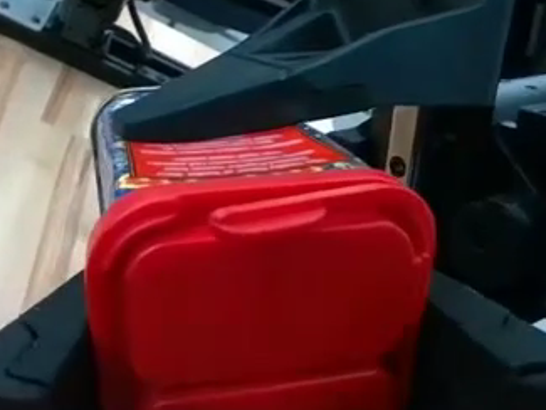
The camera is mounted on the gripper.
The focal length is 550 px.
<question>How far apart are the point at (293,106) and the point at (472,145) in real space, point to point? Measure in metres. Roughly is fine. Just the number.</question>
<answer>0.06</answer>
<question>Along the viewing direction, how far away is the point at (471,138)? Measure in metres. Roughly is fine. Just the number.</question>
<answer>0.14</answer>
<question>Estimate how far from the lens the point at (472,145) is. Measure in metres. Roughly is fine. Just the number.</question>
<answer>0.14</answer>
<question>Estimate depth: the point at (273,96). Measure in metres. Roughly is fine. Just the number.</question>
<answer>0.11</answer>
<question>What's the as-the-crow-flies distance from the point at (247,375) to the point at (273,96)? Measure in metres. Roughly is fine. Just the number.</question>
<answer>0.05</answer>
<question>Estimate the extra distance from the camera to the point at (293,106) compared with the point at (530,372). Measure in metres. Roughly is fine. Just the number.</question>
<answer>0.04</answer>
<question>How far does the camera sit from the point at (247,375)? Measure in metres. Roughly is fine. Just the number.</question>
<answer>0.07</answer>
